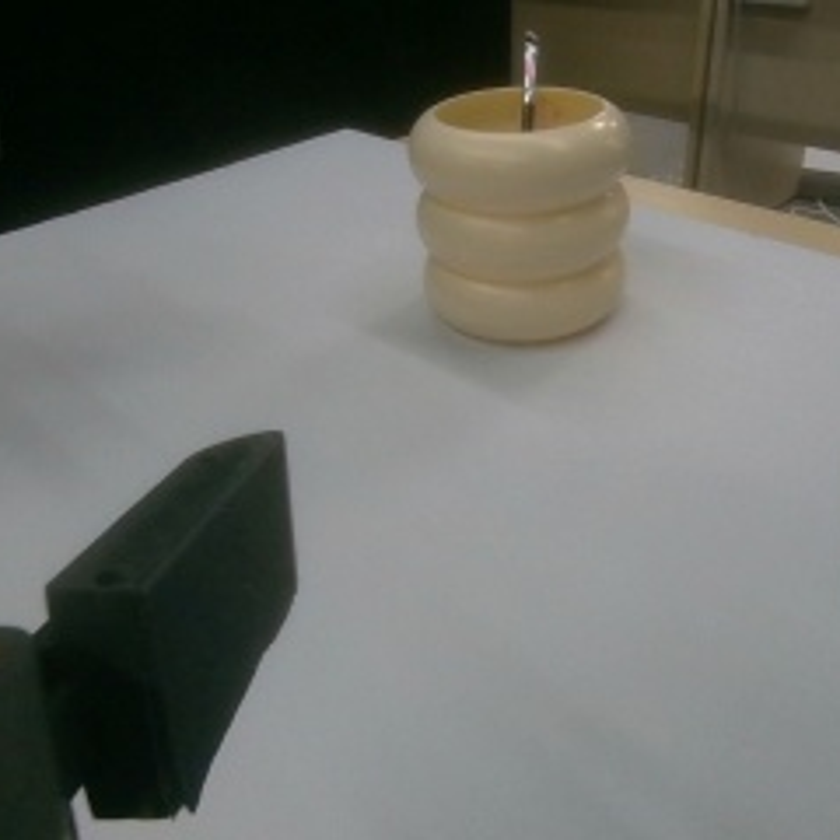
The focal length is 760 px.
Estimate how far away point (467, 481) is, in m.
0.296
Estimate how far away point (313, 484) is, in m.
0.298
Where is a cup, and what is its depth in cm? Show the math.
Location: (526, 208)
Edge pixels: (418, 215), (628, 215)
Apparent size = 628 - 418 = 210 px
Physical size ~ 9.8 cm
Depth = focal length * physical size / apparent size = 760 * 9.8 / 210 = 35.5 cm
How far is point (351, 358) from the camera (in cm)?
37.1
